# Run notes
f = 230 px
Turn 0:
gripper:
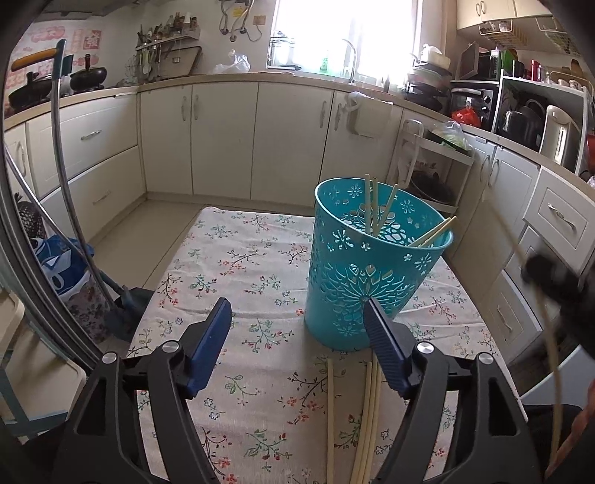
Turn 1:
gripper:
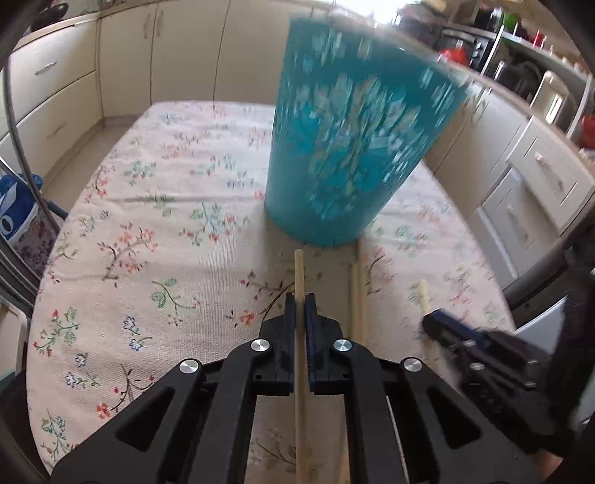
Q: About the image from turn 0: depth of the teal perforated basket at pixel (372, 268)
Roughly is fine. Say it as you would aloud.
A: sixteen centimetres
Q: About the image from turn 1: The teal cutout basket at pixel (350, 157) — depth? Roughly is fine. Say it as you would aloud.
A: twelve centimetres
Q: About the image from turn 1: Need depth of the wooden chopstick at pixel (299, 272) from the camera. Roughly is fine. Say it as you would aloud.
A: fourteen centimetres
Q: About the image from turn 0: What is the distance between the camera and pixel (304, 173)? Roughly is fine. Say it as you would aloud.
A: one hundred twenty centimetres
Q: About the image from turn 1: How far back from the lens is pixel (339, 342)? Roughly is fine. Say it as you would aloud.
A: eight centimetres
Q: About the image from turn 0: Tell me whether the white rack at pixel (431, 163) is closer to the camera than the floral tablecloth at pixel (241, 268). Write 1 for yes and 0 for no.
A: 0
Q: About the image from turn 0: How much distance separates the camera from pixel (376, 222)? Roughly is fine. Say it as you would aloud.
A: twenty-four centimetres
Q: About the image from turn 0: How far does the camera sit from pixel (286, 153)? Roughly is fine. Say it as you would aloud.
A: one hundred fourteen centimetres
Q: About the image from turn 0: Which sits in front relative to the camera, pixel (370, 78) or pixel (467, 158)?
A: pixel (467, 158)
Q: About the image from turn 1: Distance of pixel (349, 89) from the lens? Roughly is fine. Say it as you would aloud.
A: nine centimetres
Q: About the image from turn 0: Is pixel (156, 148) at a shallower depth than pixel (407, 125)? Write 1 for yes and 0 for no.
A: 0
